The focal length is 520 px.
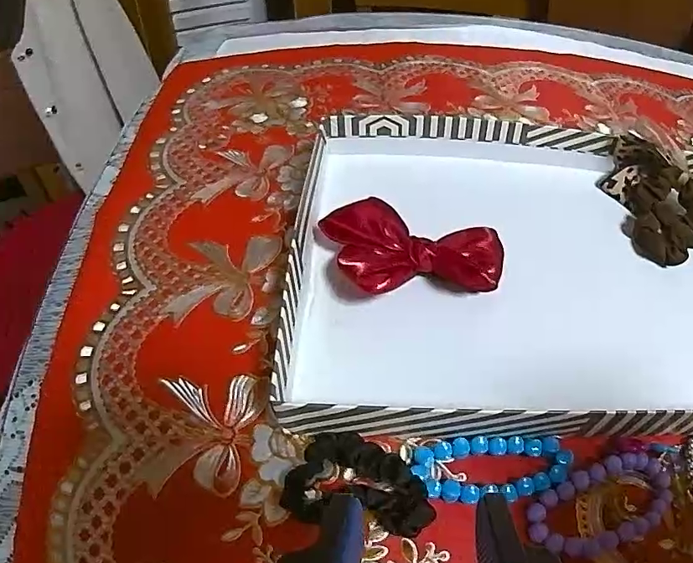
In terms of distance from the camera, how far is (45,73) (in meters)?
0.745

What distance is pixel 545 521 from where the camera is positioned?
0.211m

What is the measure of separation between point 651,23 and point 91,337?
3.574ft

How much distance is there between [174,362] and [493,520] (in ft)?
0.755

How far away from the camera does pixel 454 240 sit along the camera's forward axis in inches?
12.12

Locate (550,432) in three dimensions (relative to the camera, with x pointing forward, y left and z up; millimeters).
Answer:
(231, -100, -73)

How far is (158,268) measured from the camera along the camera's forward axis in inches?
13.10

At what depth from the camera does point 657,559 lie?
191mm

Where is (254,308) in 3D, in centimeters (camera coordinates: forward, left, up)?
(30.4, 5.5, -1.5)

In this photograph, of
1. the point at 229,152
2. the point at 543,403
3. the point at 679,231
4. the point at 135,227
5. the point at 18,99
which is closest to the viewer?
the point at 543,403

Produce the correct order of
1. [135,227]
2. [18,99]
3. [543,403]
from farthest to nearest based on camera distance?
[18,99], [135,227], [543,403]

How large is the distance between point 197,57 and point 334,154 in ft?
0.931

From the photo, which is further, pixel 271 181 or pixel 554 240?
pixel 271 181

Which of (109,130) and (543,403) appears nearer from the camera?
(543,403)

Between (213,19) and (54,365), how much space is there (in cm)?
99.7

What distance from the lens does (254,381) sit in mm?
272

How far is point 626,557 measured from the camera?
19.5 cm

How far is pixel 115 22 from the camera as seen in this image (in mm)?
778

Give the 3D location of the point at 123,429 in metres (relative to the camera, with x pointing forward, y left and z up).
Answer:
(0.259, 0.126, -0.076)

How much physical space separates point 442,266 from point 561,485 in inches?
5.45

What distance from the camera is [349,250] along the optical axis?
11.83 inches

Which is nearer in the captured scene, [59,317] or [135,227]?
[59,317]

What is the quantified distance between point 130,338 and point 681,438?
32.8cm
